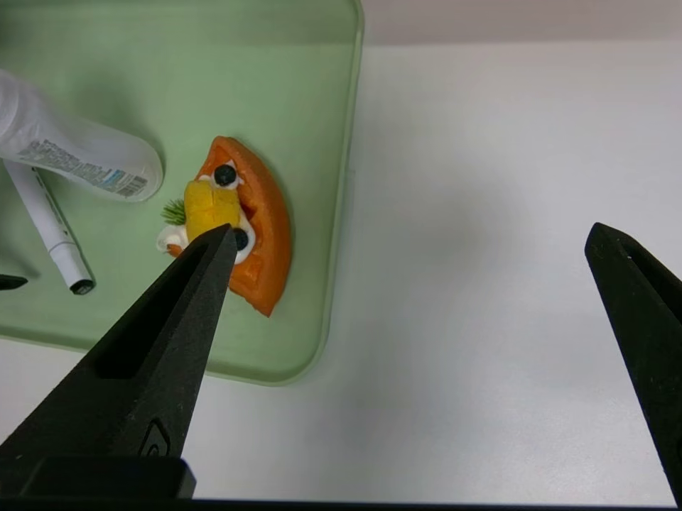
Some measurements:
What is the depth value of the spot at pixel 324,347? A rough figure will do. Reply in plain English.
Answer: Close to 288 millimeters.
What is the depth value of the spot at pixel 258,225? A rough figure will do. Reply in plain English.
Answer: Close to 271 millimeters.
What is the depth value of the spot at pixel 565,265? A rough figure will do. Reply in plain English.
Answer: Close to 257 millimeters.
